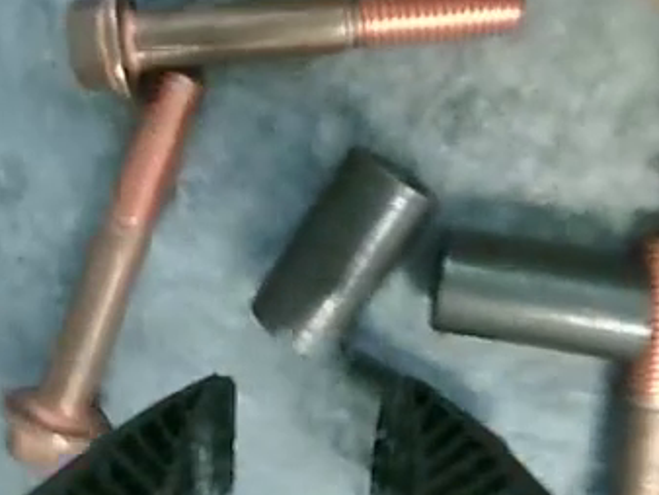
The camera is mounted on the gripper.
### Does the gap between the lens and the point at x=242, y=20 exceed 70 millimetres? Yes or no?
yes

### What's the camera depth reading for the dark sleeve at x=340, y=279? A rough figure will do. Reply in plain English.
It's 145 millimetres away.

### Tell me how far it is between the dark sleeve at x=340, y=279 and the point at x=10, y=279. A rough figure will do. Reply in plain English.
I'd say 65 millimetres.

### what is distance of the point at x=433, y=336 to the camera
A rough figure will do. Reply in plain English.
Looks like 162 millimetres.

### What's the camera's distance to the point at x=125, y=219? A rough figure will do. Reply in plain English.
Close to 152 millimetres.

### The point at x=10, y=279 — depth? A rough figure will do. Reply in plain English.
The camera is 164 millimetres from the point at x=10, y=279.

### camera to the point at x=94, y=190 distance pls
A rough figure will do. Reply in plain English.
160 millimetres, roughly.

